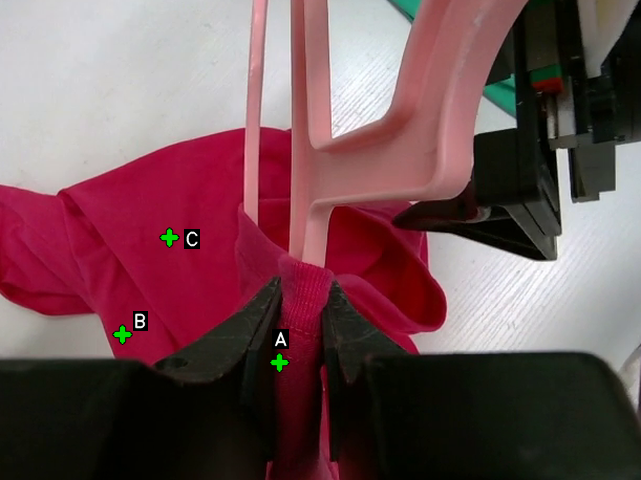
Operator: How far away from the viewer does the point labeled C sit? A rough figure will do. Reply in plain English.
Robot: About 353mm.
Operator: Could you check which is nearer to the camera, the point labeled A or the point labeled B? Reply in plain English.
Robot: The point labeled A.
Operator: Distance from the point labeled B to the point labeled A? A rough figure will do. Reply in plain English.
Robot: Just about 268mm.
